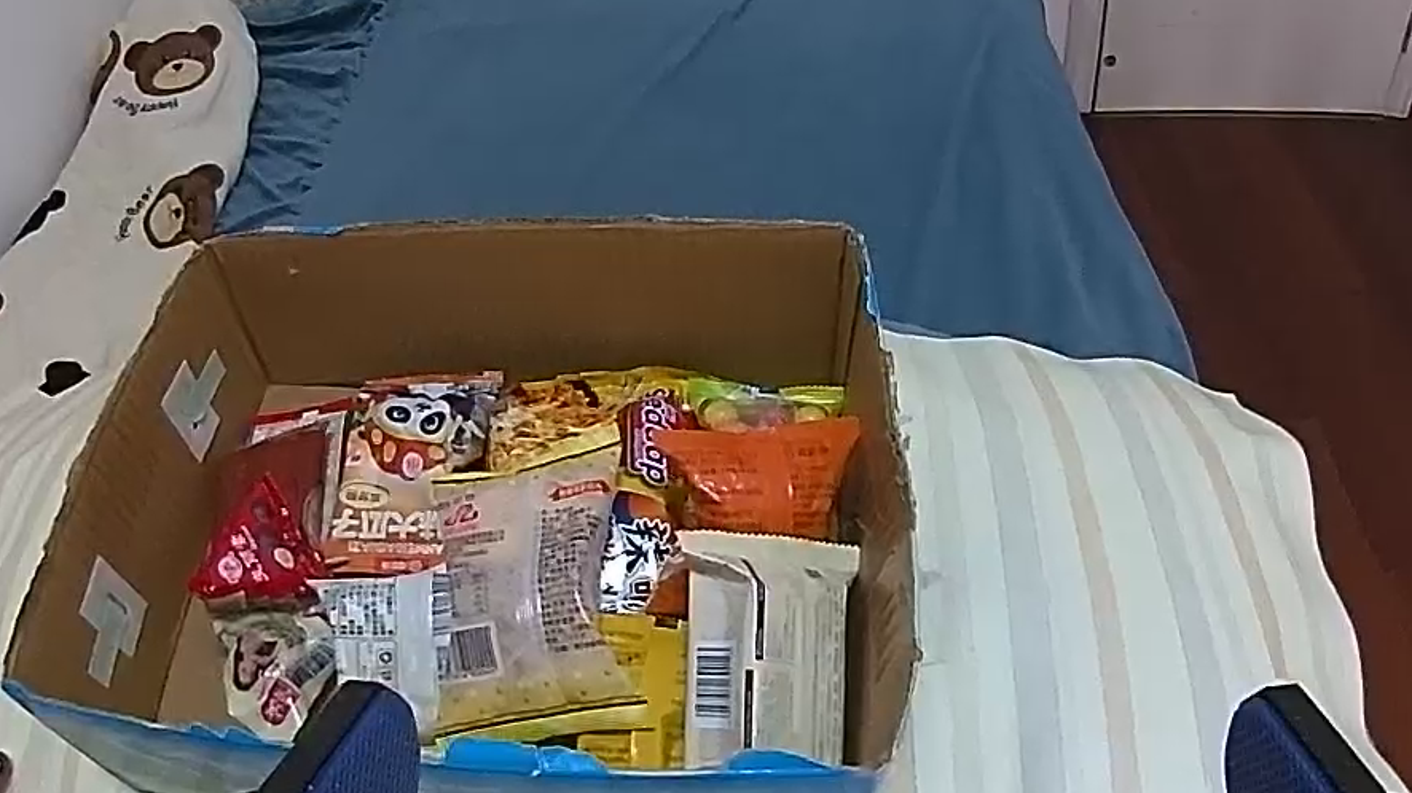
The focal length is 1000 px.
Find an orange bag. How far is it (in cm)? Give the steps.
Location: (767, 481)
Edges: (757, 430), (763, 532)
Apparent size = √((763 − 757)² + (532 − 430)²) = 102 px
Physical size ≈ 3.9 cm
Depth = focal length × physical size / apparent size = 1000 × 3.9 / 102 = 38.2 cm
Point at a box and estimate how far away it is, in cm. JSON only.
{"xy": [263, 324], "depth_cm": 44.1}
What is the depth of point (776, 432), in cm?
37.9
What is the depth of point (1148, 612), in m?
0.399
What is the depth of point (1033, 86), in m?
1.157
